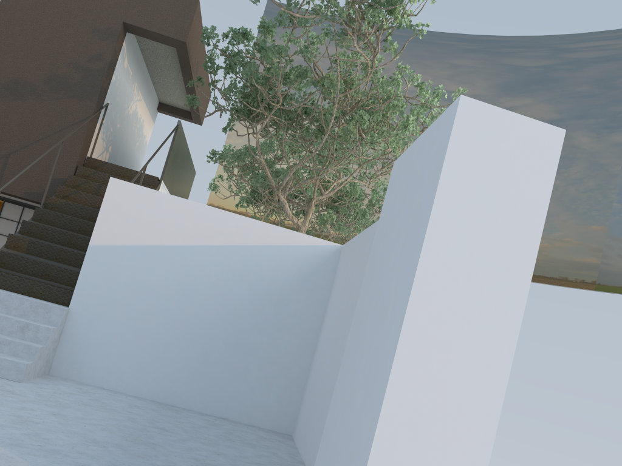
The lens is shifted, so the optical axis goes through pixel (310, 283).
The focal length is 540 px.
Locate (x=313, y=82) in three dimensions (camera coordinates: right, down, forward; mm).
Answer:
(39, -2871, 7659)

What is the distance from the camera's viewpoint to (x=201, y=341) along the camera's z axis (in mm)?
5964

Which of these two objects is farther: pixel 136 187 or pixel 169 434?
pixel 136 187

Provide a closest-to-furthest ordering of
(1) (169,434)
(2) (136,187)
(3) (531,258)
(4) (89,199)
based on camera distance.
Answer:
(3) (531,258)
(1) (169,434)
(2) (136,187)
(4) (89,199)

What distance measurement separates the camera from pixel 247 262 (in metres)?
6.09

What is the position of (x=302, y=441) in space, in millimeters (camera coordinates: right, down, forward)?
(-87, 1557, 5287)

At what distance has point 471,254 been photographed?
2196 millimetres

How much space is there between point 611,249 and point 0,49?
53.1 ft

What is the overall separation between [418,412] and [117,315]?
4.52 metres

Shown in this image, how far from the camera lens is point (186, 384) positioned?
5913mm

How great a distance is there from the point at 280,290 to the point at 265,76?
3.83 metres

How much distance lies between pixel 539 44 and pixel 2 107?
17.9 m

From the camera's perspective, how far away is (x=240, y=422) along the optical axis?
5.96 metres

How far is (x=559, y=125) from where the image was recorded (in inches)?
713

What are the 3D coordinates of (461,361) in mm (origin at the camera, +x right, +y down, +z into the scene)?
(606, 316, 2163)

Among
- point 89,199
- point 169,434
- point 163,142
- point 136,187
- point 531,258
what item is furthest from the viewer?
point 163,142

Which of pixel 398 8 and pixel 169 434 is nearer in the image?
pixel 169 434

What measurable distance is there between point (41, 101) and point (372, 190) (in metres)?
8.23

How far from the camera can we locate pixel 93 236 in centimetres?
588

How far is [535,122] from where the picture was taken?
2274 millimetres

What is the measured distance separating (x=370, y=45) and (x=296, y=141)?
2.96 metres

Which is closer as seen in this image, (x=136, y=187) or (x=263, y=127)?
(x=136, y=187)

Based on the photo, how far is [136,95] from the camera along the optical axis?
9959 mm
